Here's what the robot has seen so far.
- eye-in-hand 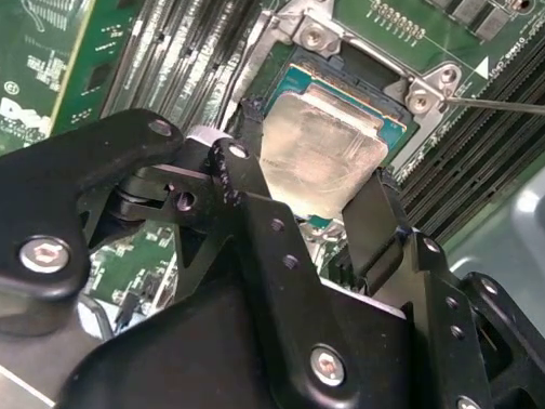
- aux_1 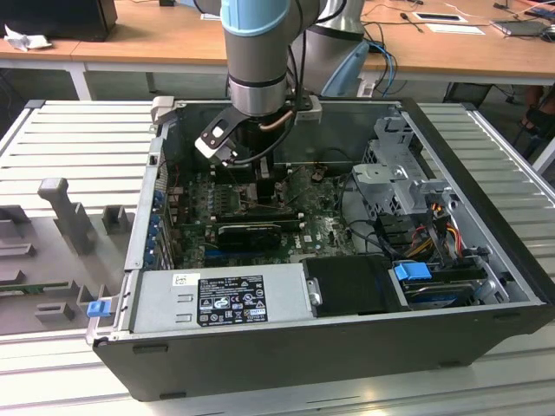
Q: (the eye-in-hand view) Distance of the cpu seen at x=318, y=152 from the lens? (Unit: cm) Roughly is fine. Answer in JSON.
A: {"value_cm": 14}
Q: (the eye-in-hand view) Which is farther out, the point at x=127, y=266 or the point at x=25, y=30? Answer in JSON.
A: {"value": "point at x=127, y=266"}
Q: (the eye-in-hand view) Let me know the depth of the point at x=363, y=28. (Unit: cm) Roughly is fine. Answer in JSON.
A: {"value_cm": 14}
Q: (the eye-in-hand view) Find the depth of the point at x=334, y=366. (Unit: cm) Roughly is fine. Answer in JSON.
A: {"value_cm": 6}
